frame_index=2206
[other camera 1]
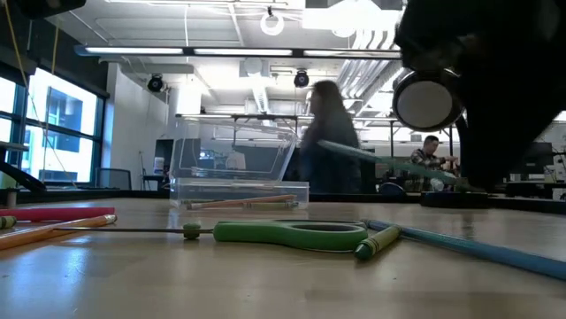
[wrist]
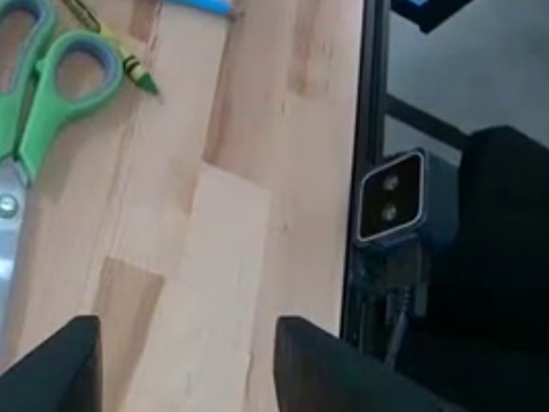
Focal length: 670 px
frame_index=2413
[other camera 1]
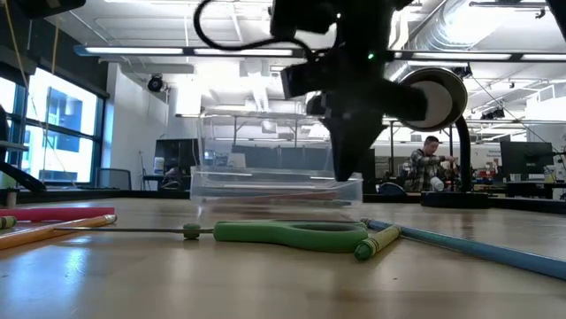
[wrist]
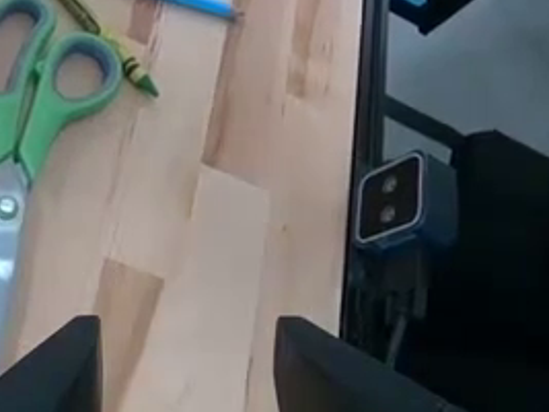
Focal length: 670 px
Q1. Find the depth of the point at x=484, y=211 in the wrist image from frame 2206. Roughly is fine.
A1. About 0.73 m.

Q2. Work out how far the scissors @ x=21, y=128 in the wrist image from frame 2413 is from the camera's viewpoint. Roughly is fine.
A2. The depth is 0.29 m.

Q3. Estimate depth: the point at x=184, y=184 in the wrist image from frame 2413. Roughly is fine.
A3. The camera is 0.34 m from the point at x=184, y=184 in the wrist image from frame 2413.

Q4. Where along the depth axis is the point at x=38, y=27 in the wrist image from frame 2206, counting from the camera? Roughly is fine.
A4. Roughly 0.32 m.

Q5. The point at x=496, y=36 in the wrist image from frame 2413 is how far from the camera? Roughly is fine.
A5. Roughly 2.33 m.

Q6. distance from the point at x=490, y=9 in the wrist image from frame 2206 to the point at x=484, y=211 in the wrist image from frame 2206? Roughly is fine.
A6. Close to 1.82 m.

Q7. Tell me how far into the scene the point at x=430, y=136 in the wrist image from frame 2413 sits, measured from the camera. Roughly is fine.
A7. Depth: 1.95 m.

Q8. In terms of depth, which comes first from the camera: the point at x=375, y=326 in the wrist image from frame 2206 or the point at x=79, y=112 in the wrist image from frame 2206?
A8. The nearer one is the point at x=79, y=112 in the wrist image from frame 2206.

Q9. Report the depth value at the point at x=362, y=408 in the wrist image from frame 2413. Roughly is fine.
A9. Approximately 0.08 m.

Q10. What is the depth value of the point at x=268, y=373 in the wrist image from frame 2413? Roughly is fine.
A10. The point at x=268, y=373 in the wrist image from frame 2413 sits about 0.33 m away.

